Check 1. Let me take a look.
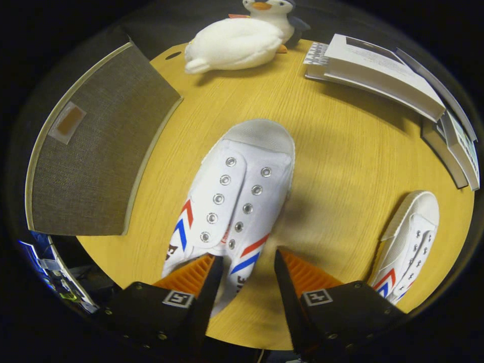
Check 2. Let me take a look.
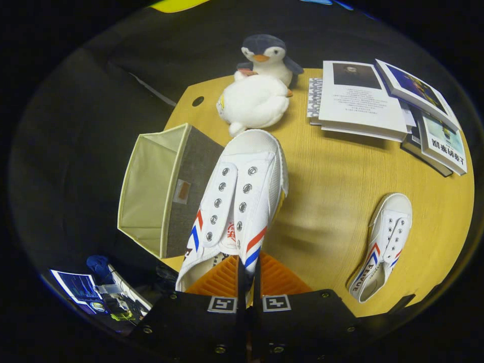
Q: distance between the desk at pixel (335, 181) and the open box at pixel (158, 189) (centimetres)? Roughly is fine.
44 centimetres
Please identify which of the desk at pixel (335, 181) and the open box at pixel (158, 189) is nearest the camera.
the desk
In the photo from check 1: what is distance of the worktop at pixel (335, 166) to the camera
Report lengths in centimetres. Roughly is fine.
17 centimetres
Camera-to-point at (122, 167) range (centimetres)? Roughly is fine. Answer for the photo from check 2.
78 centimetres
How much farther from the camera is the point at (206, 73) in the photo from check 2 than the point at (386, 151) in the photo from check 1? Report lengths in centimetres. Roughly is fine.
42 centimetres
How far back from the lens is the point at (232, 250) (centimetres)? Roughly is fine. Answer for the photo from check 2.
13 centimetres
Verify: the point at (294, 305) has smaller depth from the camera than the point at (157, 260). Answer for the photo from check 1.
yes
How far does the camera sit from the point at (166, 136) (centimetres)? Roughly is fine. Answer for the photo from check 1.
23 centimetres
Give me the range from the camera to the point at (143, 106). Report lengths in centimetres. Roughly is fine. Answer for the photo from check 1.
17 centimetres
